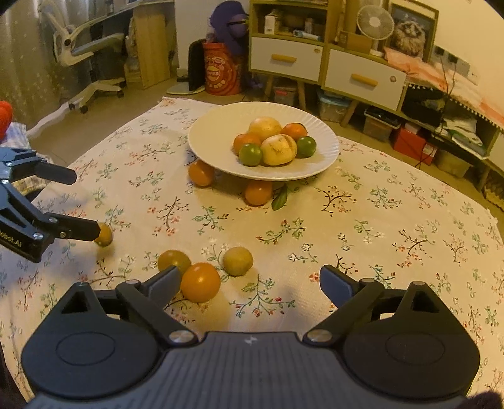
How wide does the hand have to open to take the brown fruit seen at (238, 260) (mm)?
~29 millimetres
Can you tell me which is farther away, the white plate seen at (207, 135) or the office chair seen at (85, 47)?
the office chair
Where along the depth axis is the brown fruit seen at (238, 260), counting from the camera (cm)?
~20.5 centimetres
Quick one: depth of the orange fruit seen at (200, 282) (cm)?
~18.4 centimetres
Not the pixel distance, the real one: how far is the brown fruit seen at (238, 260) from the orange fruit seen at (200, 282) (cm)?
~3.9 centimetres
